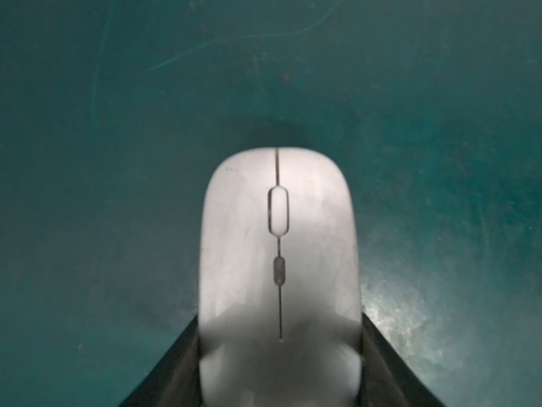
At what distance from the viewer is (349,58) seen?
4.19 inches

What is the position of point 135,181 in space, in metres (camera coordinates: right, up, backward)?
(-0.066, 0.010, -0.113)

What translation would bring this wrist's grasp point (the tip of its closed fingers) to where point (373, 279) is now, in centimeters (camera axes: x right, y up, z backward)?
(4.8, 1.3, -1.7)

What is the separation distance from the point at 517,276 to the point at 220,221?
5.85 inches

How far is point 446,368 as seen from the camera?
0.377 feet

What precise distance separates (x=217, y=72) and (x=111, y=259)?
0.10 metres

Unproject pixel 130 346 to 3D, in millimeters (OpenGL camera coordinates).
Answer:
(-70, -67, -118)

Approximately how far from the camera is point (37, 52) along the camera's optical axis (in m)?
0.11

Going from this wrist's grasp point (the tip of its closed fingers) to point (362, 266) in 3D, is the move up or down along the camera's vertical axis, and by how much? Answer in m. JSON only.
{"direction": "up", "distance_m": 0.019}

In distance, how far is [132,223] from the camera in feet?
0.38

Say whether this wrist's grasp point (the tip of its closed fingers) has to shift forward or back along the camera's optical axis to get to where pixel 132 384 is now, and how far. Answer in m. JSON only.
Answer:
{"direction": "forward", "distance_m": 0.023}

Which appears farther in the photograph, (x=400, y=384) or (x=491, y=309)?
(x=491, y=309)

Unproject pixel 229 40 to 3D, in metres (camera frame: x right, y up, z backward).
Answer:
(-0.020, 0.073, -0.107)

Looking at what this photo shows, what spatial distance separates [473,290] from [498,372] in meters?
0.04

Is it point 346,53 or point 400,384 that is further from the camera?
point 346,53

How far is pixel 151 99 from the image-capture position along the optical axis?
0.11 meters

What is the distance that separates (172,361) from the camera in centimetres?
7.2

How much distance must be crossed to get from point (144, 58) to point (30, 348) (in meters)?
0.15

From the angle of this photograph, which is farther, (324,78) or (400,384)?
(324,78)

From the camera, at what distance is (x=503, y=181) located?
108mm

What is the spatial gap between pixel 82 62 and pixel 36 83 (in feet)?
0.08

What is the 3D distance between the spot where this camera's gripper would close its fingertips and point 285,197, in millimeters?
53

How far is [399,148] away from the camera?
109 millimetres

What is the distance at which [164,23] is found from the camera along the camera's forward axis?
0.11 meters

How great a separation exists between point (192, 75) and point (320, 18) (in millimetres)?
66
